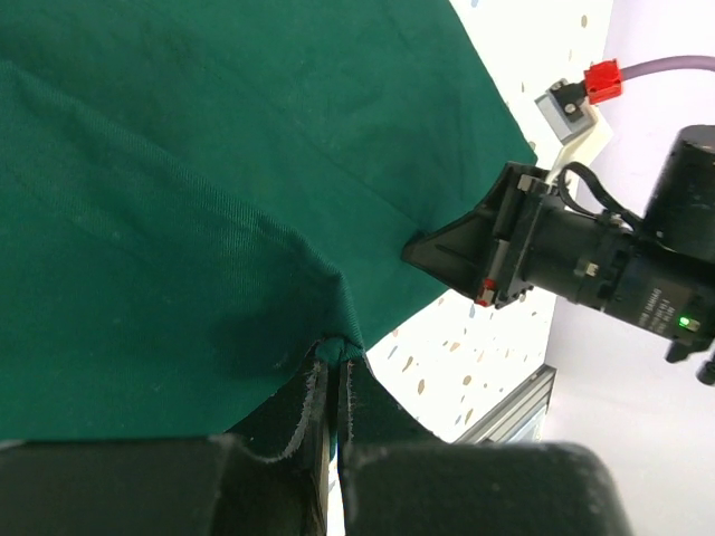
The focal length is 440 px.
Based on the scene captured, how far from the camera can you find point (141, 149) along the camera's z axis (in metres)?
0.183

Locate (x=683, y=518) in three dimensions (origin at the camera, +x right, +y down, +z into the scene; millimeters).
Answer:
(487, 378, 660)

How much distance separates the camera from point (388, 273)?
14.21 inches

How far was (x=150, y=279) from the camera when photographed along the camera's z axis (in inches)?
7.75

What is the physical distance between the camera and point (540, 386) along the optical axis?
0.728 m

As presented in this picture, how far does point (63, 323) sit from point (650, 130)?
632 mm

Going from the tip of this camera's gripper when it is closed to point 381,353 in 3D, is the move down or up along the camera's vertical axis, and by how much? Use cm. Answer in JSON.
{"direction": "down", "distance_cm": 5.0}

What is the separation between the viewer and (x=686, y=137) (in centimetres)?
21.3

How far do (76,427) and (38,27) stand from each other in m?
0.167

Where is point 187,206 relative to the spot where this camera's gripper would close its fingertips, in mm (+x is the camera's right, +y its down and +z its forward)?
(-71, -54, 45)

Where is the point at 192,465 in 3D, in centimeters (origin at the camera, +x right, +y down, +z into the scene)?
(-1.3, 1.4, 3.2)

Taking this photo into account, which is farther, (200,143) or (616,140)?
(616,140)

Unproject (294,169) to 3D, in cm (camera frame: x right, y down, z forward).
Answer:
(-4.4, -6.4, 27.1)

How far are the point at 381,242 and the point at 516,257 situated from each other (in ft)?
0.352

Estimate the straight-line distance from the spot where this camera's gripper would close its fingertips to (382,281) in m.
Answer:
0.212

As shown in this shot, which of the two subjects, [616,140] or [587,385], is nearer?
[616,140]

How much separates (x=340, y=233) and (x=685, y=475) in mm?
677

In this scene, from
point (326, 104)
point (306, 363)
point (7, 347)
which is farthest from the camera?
point (326, 104)

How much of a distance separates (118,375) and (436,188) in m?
0.278

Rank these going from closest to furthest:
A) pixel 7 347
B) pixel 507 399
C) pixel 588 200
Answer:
pixel 7 347 < pixel 588 200 < pixel 507 399

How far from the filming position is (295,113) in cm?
26.0

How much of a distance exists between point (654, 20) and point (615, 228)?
0.399 metres

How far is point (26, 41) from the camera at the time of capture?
0.543 feet

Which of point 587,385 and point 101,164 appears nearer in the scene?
point 101,164

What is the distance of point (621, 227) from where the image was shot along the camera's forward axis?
0.273 m

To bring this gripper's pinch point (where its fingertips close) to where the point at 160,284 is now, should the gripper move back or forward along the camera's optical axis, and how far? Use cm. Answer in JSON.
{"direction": "forward", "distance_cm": 5.0}

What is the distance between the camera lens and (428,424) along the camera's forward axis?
0.505m
